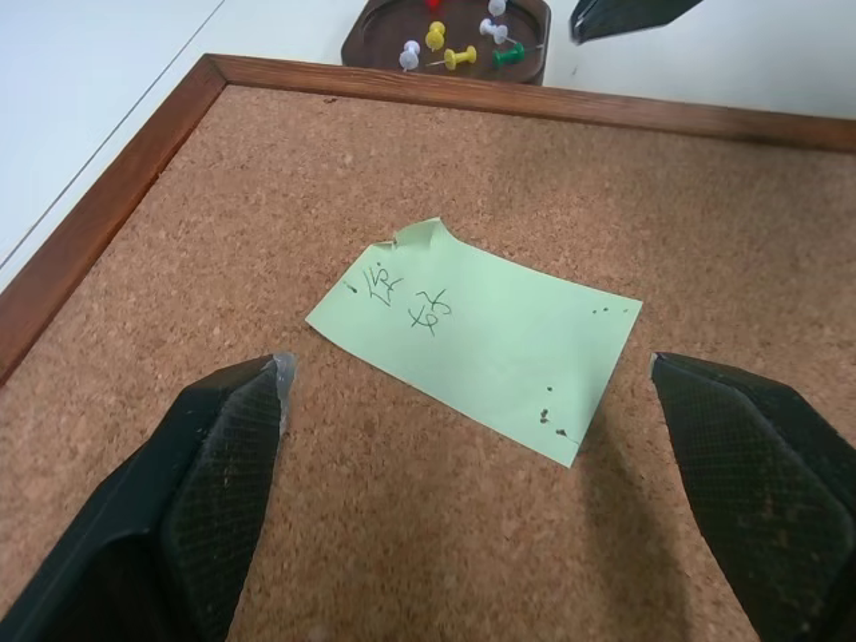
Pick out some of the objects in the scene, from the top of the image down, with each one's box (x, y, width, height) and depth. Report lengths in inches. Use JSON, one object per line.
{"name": "white push pin", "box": [479, 17, 37, 28], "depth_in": 8.9}
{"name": "yellow push pin", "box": [425, 21, 20, 30], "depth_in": 8.8}
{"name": "white push pin", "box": [399, 40, 21, 31], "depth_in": 8.5}
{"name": "green push pin", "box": [492, 43, 34, 25], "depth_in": 8.5}
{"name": "yellow push pin", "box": [444, 45, 32, 26], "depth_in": 8.5}
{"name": "framed cork board", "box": [0, 56, 856, 586], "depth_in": 6.3}
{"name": "green paper note", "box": [308, 218, 334, 247], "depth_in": 5.3}

